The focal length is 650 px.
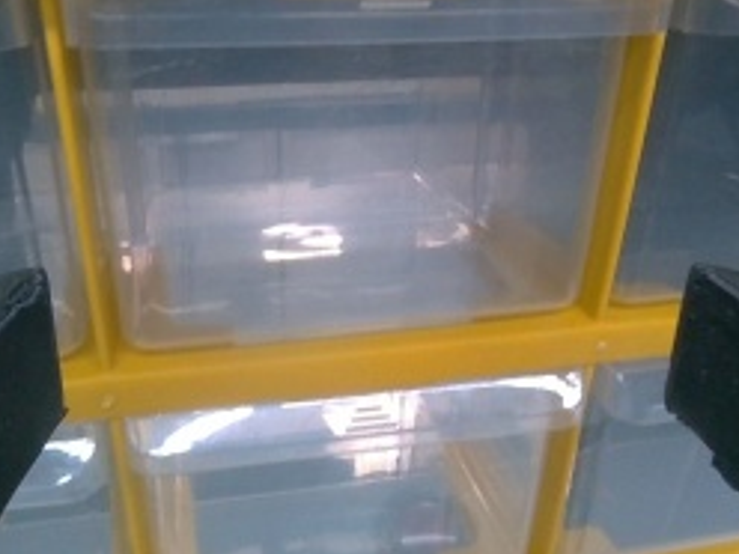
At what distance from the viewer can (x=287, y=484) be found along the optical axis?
0.175m

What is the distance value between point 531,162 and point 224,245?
71 mm

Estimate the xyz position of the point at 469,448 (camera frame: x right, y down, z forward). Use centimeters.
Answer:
(2.7, 4.7, 18.3)

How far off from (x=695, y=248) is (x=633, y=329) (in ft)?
0.084

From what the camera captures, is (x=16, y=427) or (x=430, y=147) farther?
(x=430, y=147)

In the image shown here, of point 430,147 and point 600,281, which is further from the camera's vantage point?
point 600,281

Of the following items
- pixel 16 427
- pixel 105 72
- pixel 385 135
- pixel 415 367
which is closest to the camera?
pixel 16 427

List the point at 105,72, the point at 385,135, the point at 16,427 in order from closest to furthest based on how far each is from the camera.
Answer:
the point at 16,427, the point at 105,72, the point at 385,135

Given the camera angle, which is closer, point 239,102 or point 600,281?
point 239,102

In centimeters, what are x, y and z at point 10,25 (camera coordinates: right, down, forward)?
(-6.1, -4.3, 10.1)

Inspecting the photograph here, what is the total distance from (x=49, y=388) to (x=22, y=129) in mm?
61

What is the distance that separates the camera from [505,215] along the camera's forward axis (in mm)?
154

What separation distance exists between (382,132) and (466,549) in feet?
0.453

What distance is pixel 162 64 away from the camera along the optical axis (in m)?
0.117

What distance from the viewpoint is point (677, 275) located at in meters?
0.174

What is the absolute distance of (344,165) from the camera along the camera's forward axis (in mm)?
138

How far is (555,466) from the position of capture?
195 millimetres

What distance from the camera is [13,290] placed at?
78 millimetres

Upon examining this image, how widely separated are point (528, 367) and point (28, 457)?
4.80 inches

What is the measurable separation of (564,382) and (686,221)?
0.050 metres

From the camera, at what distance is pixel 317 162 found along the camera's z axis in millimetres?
136

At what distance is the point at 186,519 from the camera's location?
172 millimetres

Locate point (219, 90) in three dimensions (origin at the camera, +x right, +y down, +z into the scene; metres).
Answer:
(-0.030, -0.037, 0.123)
